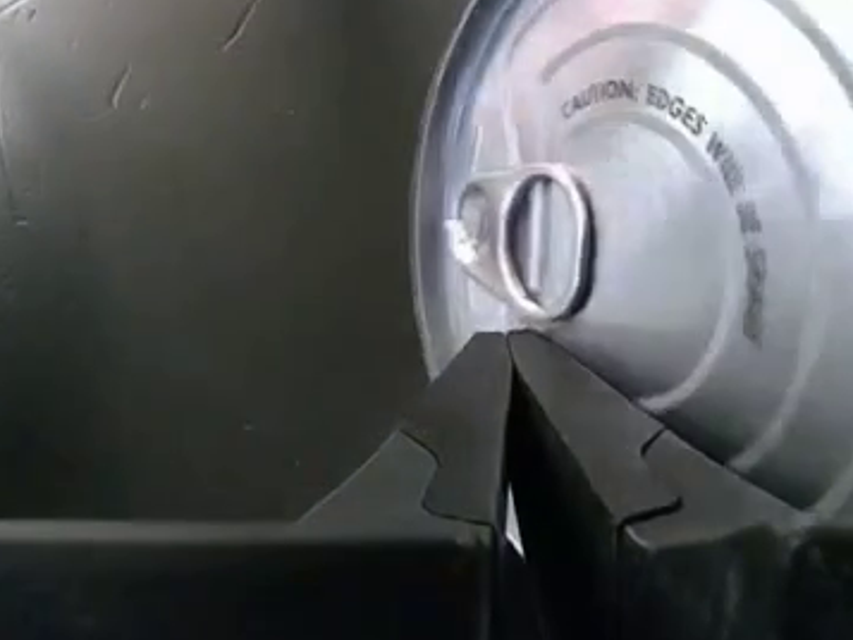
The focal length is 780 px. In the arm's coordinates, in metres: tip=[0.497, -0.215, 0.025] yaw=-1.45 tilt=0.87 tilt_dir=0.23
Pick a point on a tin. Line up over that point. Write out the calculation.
Tin: at (751, 208)
Going straight down, the gripper lands at: (522, 427)
Gap right in the image ≈ 0.029 m
Gap up in the image ≈ 0.009 m
Image right, in the arm's axes = (cos(yaw), sin(yaw)) = (cos(-1.45), sin(-1.45)) = (0.121, -0.993)
Image up, in the arm's axes = (-sin(yaw), cos(yaw)) = (0.993, 0.121)
Move = gap right × image right + gap up × image up = 0.029 × (0.121, -0.993) + 0.009 × (0.993, 0.121) = (0.012, -0.028) m
Target = tip + move = (0.497, -0.215) + (0.012, -0.028) = (0.509, -0.243) m
Distance to move = √(0.012² + (-0.028)²) = 0.030 m
Already lined up (within 0.02 m)? 0.030 ≥ 0.02, so no
